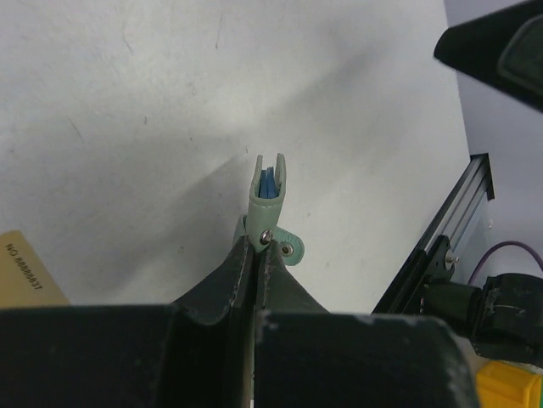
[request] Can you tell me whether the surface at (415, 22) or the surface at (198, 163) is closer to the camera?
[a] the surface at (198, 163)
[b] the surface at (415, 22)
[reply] [a] the surface at (198, 163)
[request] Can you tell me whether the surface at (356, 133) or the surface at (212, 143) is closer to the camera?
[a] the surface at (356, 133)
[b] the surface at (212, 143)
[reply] [b] the surface at (212, 143)
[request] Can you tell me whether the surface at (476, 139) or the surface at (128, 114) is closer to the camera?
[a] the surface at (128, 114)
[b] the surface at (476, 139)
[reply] [a] the surface at (128, 114)
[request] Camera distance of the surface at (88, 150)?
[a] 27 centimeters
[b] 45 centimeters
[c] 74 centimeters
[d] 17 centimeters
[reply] [d] 17 centimeters
